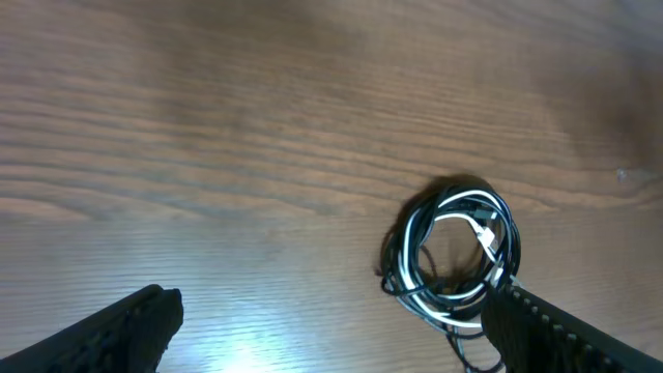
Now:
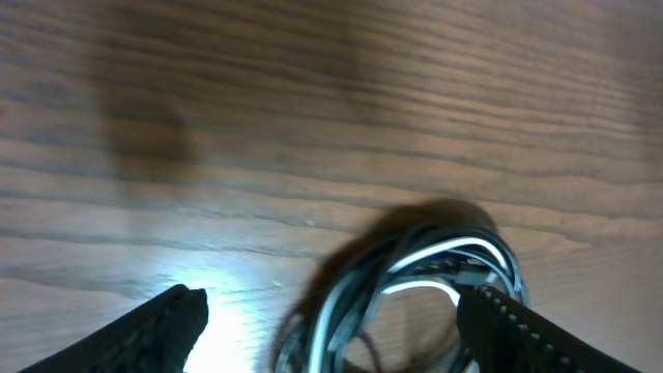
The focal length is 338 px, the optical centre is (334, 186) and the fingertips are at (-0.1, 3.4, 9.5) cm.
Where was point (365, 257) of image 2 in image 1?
[423, 201]
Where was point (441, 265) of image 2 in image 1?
[466, 207]
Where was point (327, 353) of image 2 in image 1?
[411, 246]
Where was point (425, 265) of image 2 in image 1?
[456, 205]
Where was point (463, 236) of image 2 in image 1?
[473, 189]
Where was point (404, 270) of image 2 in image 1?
[445, 205]
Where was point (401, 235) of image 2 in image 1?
[441, 190]
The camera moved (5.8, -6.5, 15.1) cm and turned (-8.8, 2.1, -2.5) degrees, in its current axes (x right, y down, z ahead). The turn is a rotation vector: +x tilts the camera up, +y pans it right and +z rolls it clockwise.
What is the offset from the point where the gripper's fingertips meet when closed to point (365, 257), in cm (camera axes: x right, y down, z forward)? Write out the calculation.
Same point in image 1: (423, 201)
Lens distortion: small
With the camera's turn undone = (423, 201) rotated by (8.8, -2.1, 2.5) degrees = (411, 153)
Disparity in y = 153 - 257 = -104 px
Pixels from centre = 153 - 186 = -33 px
Depth = (focal length × move down - pixels from centre × move ahead) / disparity = (338 × (-6.5) - (-33) × 15.1) / (-104) = (-2197 - (-498.3)) / (-104) = -1698.7 / (-104) = 16.3 cm
Right of the camera = (x - centre x) × depth / focal length = (365 - 334) × 16.3 / 338 = 1.5 cm
Down from the camera = (y - centre y) × depth / focal length = (257 - 186) × 16.3 / 338 = 3.4 cm
From the fingertips = (right, down, depth) - fingertips = (1.5, 3.4, 16.3) - (-0.1, 3.4, 9.5) = (1.6, 0.0, 6.8) cm
If I closed now, would that point be between the fingertips? no
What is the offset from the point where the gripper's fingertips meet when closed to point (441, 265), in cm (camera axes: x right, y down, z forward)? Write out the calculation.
Same point in image 1: (466, 207)
Lens distortion: small
With the camera's turn undone = (466, 207) rotated by (8.8, -2.1, 2.5) degrees = (452, 160)
Disparity in y = 160 - 265 = -105 px
Pixels from centre = 160 - 186 = -26 px
Depth = (focal length × move down - pixels from centre × move ahead) / disparity = (338 × (-6.5) - (-26) × 15.1) / (-105) = (-2197 - (-392.6)) / (-105) = -1804.4 / (-105) = 17.2 cm
Right of the camera = (x - centre x) × depth / focal length = (441 - 334) × 17.2 / 338 = 5.4 cm
Down from the camera = (y - centre y) × depth / focal length = (265 - 186) × 17.2 / 338 = 4.0 cm
From the fingertips = (right, down, depth) - fingertips = (5.4, 4.0, 17.2) - (-0.1, 3.4, 9.5) = (5.5, 0.6, 7.7) cm
If I closed now, would that point be between the fingertips? no
